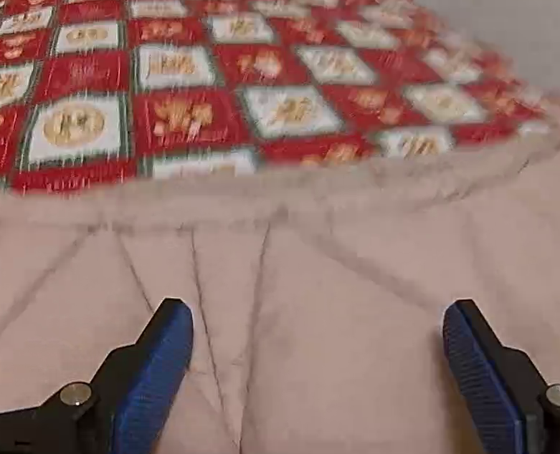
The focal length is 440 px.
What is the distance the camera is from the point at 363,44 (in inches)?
20.95

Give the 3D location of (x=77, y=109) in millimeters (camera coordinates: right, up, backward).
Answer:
(-167, 92, -327)

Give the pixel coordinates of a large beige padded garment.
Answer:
[326, 268]

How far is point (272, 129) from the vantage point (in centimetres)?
34.8

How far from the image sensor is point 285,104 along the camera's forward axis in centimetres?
38.2

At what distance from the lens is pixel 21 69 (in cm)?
36.5

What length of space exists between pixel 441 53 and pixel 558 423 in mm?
607

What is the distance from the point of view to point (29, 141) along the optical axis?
11.40 inches

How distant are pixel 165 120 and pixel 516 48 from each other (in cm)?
152.2

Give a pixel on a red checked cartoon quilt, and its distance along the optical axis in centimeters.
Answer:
[82, 82], 35.8 centimeters

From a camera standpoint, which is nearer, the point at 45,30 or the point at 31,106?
the point at 31,106

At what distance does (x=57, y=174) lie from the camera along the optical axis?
0.270 m

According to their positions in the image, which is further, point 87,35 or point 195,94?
point 87,35

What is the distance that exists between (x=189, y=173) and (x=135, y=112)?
90 mm

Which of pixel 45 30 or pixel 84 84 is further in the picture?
pixel 45 30

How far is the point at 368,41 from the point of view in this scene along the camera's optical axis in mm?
546

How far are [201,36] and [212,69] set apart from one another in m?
0.088

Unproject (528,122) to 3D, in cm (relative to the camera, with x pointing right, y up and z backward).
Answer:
(28.8, 11.9, -45.0)

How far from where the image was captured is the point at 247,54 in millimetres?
447
